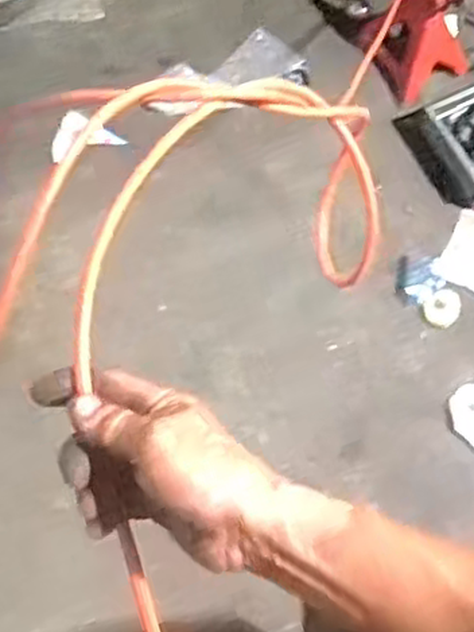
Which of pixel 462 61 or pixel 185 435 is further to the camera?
pixel 462 61

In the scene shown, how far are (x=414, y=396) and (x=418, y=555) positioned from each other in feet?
3.54

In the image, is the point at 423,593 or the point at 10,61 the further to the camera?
the point at 10,61

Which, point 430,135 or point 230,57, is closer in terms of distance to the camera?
point 430,135

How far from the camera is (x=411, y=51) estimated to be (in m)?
1.52

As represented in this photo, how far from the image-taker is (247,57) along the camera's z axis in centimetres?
171.8

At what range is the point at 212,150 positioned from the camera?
1451 millimetres

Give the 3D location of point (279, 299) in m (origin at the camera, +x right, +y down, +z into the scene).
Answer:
(0.080, -0.031, 1.506)

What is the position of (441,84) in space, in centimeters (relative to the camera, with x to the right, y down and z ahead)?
(40.9, -46.4, 156.3)

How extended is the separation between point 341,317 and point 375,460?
0.877ft

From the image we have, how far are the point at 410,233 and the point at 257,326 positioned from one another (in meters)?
0.34

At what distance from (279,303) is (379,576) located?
1.13m

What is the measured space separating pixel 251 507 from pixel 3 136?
1312 millimetres

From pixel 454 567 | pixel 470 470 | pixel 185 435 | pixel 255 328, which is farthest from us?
pixel 255 328

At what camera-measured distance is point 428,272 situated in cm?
144.1

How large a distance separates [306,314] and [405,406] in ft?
0.80

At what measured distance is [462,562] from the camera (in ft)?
1.24

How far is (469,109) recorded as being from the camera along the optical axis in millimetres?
1492

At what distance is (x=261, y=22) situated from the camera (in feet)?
5.52

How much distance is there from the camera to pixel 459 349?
142.8 centimetres

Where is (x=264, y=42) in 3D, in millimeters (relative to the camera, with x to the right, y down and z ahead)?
(59, -590, 1694)

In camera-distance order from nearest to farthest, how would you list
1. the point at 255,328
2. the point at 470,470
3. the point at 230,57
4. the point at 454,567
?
the point at 454,567 → the point at 470,470 → the point at 255,328 → the point at 230,57

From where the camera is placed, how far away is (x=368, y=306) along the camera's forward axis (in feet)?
4.78
